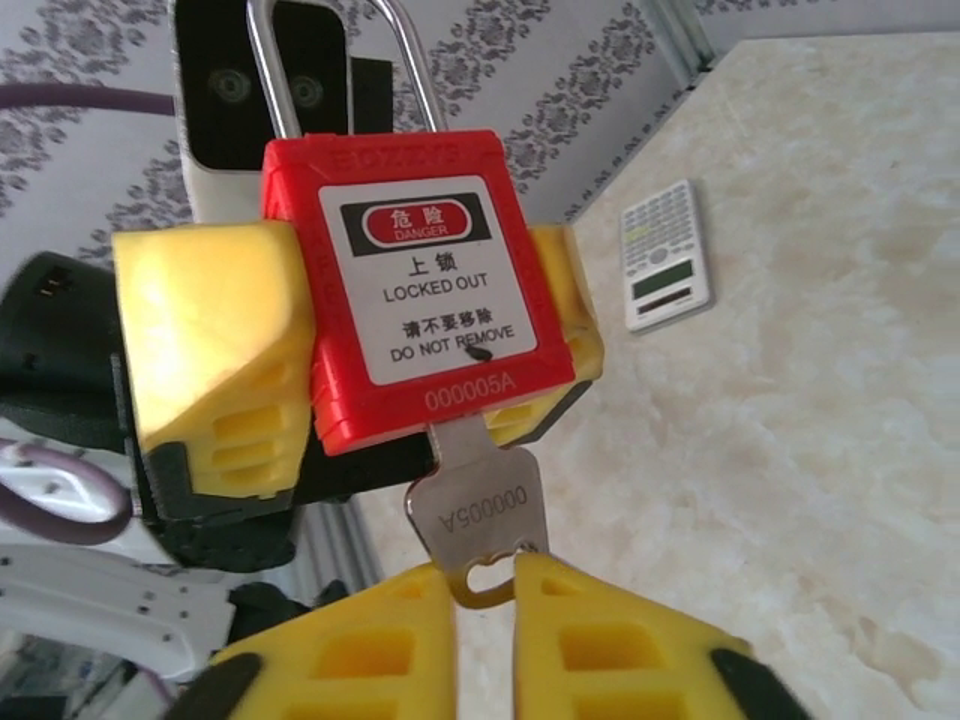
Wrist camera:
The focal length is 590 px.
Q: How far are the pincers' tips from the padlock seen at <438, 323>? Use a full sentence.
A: From the fingertips, the distance to the padlock comes to 4.3 centimeters.
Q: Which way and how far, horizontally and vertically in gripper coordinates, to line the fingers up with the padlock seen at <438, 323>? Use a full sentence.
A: In gripper coordinates, pointing the fingers straight at the padlock seen at <438, 323> calls for a shift of 0.7 centimeters left and 4.1 centimeters up.
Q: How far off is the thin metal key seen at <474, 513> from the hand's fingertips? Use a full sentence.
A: The distance separating the thin metal key seen at <474, 513> from the fingertips is 1.2 centimeters.
